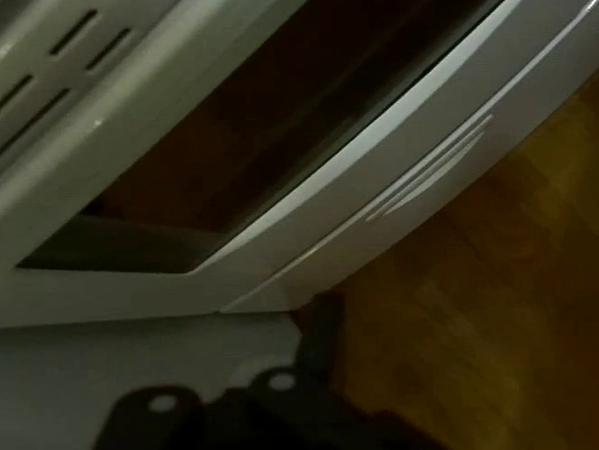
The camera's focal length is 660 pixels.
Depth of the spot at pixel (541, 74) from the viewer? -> 27.2 inches
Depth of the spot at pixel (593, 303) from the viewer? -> 35.8 inches
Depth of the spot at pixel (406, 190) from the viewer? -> 28.1 inches
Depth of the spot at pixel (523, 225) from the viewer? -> 37.9 inches
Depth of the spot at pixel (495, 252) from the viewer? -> 38.5 inches
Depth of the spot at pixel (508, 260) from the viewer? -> 38.2 inches
